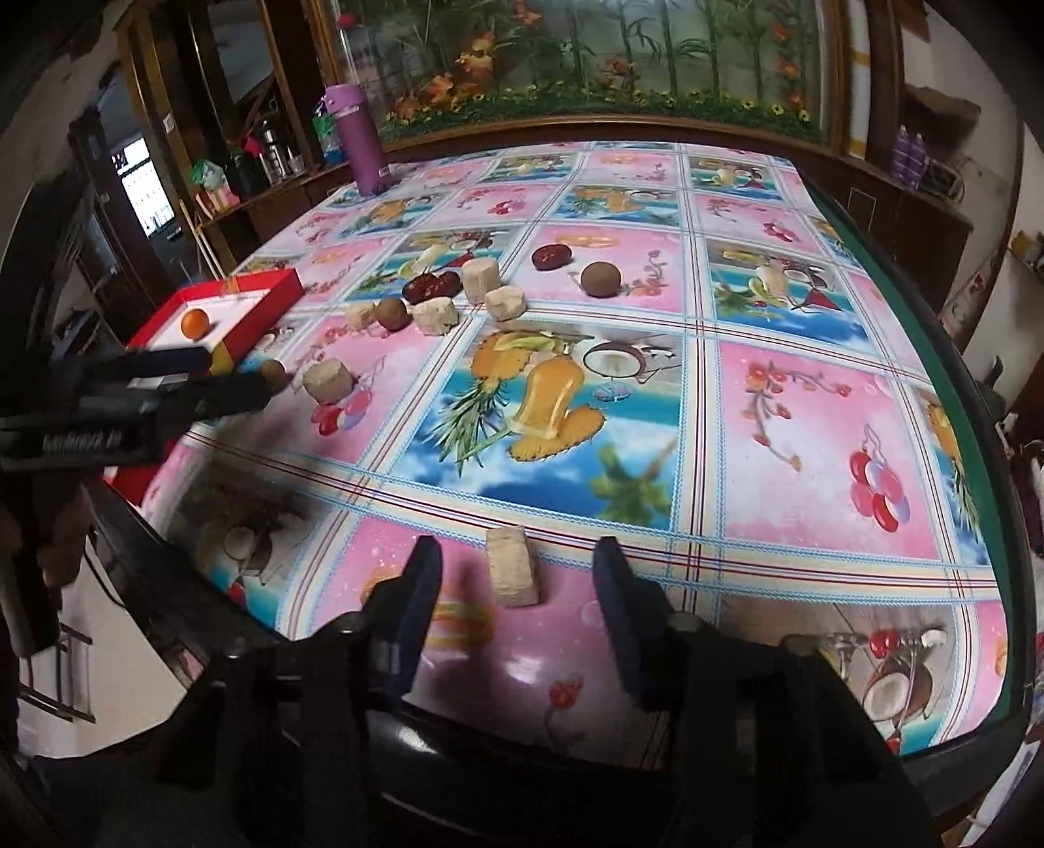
Between the pale cut fruit chunk at (513, 566) and the desk at (770, 418), the one lying at greater depth is the desk.
The real-world width of the pale cut fruit chunk at (513, 566) is close to 1.5 cm.
